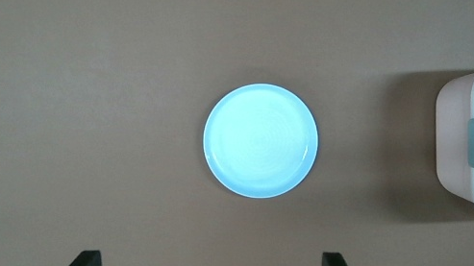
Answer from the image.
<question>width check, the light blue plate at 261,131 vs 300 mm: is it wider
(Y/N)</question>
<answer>N</answer>
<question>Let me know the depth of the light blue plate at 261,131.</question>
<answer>Approximately 61.8 cm.</answer>
